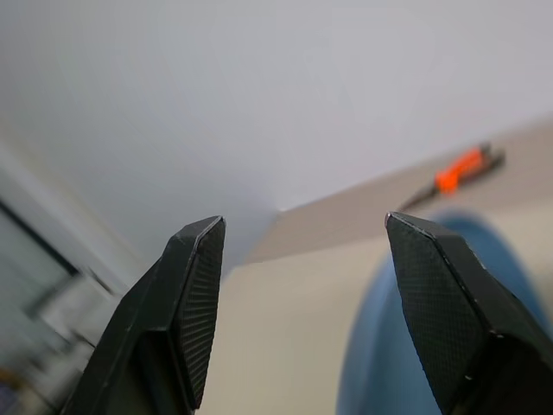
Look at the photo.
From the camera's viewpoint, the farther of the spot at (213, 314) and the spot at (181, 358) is the spot at (213, 314).
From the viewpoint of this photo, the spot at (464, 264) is 67 millimetres away.
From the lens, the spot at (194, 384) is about 67 millimetres away.
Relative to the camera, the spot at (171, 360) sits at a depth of 61 millimetres.
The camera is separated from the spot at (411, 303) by 86 millimetres.
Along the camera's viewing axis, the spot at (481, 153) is 513 millimetres out.
